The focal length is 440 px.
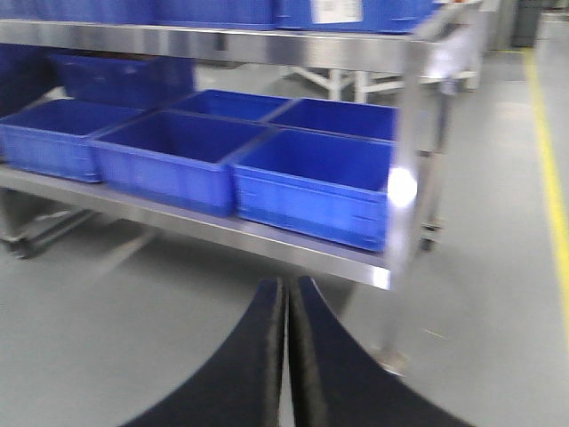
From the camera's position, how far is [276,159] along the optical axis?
4.443 ft

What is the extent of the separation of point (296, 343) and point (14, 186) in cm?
167.7

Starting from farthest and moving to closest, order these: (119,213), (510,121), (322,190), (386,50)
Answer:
(510,121) > (119,213) > (322,190) > (386,50)

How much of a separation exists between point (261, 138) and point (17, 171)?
0.877 meters

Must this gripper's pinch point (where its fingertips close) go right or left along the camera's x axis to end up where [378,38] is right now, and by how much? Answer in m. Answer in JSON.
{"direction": "right", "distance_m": 0.164}

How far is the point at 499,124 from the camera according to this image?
306.0 centimetres

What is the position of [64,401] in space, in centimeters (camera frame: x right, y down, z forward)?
(-58.0, 53.5, 117.1)

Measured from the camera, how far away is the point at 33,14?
3.911ft

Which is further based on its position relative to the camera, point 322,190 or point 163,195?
point 163,195

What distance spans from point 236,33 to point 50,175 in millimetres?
955

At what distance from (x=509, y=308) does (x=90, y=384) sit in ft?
4.267

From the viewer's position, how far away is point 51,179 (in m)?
1.462

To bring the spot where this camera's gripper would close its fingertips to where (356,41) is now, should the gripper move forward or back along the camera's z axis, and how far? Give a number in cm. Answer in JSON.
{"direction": "forward", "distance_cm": 66.5}

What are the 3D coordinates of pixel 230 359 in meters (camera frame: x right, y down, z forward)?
(-0.009, 0.028, 0.078)

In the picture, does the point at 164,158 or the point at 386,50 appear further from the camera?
the point at 164,158

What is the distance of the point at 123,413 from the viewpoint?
1139 mm

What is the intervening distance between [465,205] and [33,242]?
187.9cm

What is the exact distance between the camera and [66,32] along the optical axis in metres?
1.064

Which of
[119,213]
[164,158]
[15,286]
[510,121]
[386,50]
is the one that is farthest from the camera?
[510,121]

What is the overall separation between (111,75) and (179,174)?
663mm

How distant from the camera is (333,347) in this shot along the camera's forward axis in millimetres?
81

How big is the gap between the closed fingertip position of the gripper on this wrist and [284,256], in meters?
0.987

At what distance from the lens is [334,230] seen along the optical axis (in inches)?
43.50

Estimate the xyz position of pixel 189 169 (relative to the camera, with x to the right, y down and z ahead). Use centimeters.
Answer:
(-25.5, -8.0, 118.6)

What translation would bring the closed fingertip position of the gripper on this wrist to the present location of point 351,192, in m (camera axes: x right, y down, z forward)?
(0.154, -0.045, 0.895)

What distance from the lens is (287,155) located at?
140.7 cm

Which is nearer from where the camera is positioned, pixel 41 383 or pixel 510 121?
pixel 41 383
